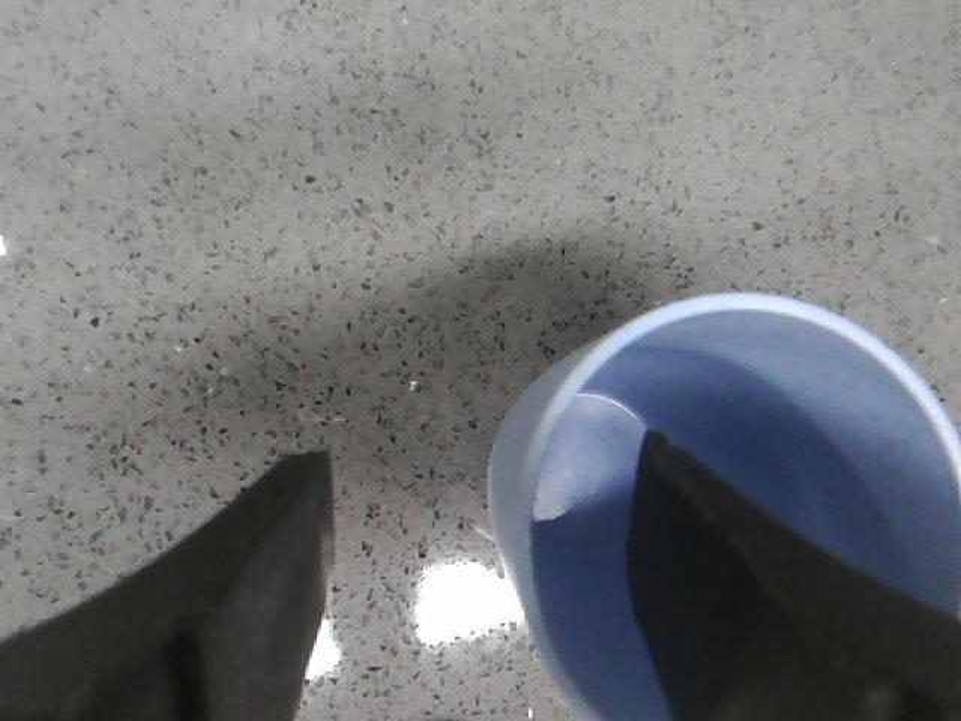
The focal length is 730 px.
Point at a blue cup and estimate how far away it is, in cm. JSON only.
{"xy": [769, 386], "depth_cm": 16.3}
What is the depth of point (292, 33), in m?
0.23
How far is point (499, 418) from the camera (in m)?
0.23
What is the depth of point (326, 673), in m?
0.21
